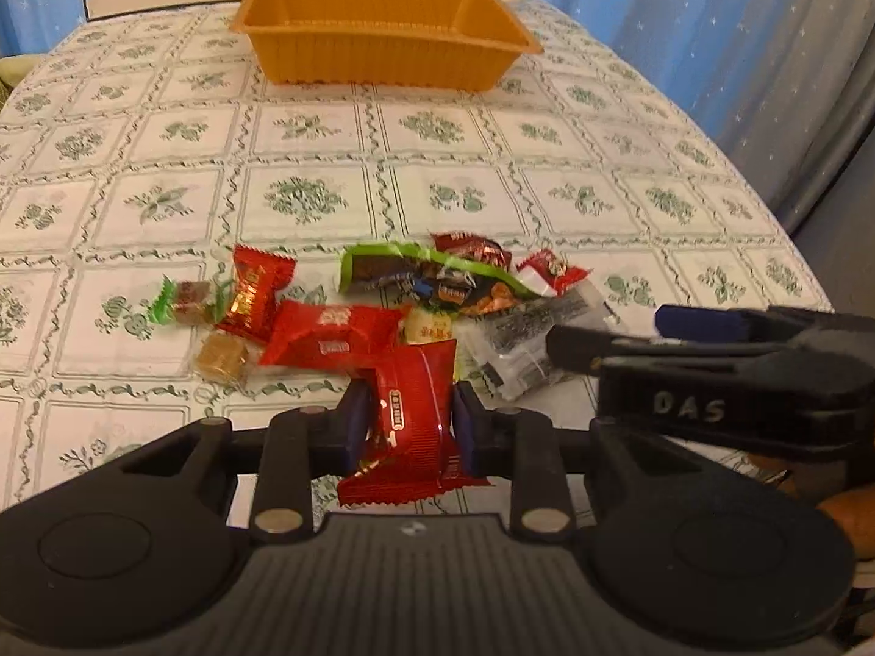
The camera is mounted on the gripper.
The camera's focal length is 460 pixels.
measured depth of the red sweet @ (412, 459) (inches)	4.9
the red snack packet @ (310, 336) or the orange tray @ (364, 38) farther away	orange tray
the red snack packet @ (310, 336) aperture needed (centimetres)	2.9
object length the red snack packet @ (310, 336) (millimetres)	57
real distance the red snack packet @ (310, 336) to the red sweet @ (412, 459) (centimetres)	9.0
